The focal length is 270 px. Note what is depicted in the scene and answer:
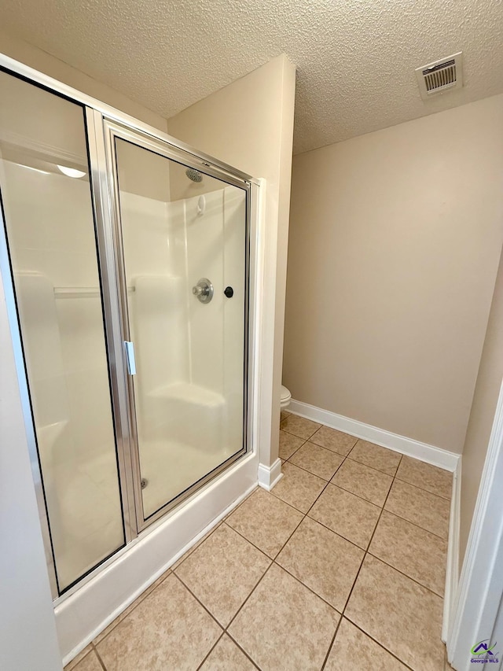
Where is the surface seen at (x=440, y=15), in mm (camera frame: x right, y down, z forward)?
(723, -1224, 1015)

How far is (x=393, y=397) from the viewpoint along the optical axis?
196cm

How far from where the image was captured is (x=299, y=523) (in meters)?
1.39

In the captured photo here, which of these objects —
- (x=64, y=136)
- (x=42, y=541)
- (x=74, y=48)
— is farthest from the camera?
(x=74, y=48)

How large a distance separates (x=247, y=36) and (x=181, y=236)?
1057mm

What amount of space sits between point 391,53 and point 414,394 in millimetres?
1887

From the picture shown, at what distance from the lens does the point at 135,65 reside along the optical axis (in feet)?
4.38

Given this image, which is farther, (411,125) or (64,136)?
(411,125)

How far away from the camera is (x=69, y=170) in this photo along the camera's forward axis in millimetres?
1233

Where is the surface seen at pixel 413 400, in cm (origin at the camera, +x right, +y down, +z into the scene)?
(115, 46, 188)

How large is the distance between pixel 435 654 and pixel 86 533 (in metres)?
1.31

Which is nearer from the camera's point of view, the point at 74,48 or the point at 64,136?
the point at 64,136

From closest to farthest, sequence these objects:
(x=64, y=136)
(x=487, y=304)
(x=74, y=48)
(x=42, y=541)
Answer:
(x=42, y=541) < (x=64, y=136) < (x=74, y=48) < (x=487, y=304)

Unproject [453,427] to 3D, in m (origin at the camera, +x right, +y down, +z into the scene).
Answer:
(1.34, 0.61, 1.76)

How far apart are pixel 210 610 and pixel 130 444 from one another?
2.27ft

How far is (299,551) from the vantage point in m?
1.24

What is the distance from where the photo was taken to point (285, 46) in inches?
46.6

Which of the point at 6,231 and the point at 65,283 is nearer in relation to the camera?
the point at 6,231

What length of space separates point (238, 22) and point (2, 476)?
1737 millimetres

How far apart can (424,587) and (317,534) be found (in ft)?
1.48

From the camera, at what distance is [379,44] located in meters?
1.15

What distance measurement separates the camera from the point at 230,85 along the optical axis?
4.74ft

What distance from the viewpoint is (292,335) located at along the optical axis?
7.96 ft
